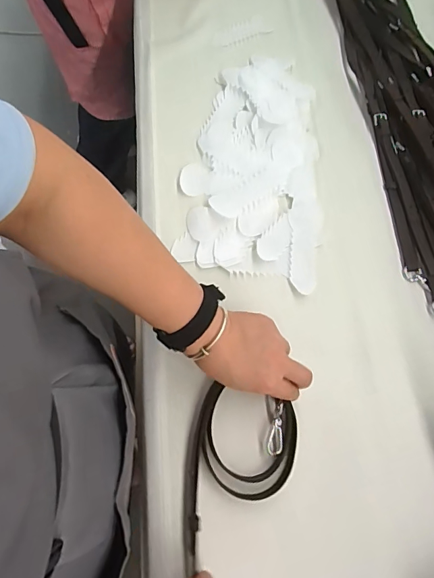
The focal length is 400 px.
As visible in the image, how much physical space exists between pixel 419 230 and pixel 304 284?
18.9 cm

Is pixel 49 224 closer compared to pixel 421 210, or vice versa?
pixel 49 224

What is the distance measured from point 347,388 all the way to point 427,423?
0.096 metres

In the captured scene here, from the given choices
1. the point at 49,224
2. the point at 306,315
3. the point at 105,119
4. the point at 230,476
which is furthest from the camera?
the point at 105,119

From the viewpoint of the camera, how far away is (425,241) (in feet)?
1.781

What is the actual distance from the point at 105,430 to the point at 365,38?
0.687 metres

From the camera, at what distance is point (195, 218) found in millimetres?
514

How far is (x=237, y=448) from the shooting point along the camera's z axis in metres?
0.467

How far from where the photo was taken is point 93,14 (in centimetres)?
69.4

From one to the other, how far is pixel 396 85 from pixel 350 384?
1.489 feet

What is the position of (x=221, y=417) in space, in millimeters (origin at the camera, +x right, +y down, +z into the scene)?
(4, 130, 463)

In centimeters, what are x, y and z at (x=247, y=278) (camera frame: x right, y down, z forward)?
(3.9, -1.8, 51.4)

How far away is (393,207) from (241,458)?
0.381 m

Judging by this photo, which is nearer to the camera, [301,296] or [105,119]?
[301,296]

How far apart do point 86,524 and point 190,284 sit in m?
0.188

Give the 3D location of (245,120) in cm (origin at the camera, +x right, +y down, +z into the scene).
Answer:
(4.2, -25.1, 55.2)

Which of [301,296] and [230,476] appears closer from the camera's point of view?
[230,476]

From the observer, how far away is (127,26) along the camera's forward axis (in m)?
0.715

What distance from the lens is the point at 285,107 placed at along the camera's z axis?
0.555 meters

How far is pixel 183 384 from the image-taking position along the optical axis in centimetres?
47.2

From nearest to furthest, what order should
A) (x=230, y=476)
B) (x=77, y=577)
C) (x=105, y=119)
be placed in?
(x=77, y=577) → (x=230, y=476) → (x=105, y=119)

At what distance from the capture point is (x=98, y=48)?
30.01 inches

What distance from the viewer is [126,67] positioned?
760mm
